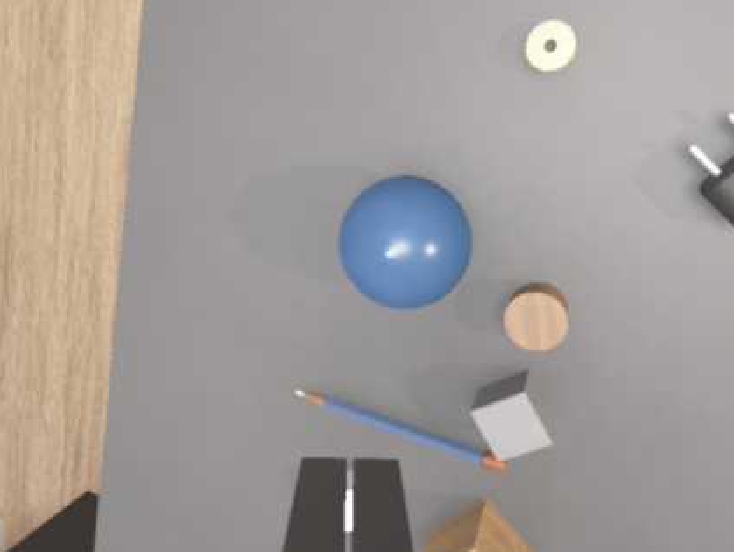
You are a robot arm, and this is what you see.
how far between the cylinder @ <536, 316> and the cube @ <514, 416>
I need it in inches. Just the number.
2.1
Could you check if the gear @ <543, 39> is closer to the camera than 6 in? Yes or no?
No.
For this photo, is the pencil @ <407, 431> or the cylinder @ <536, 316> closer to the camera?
cylinder
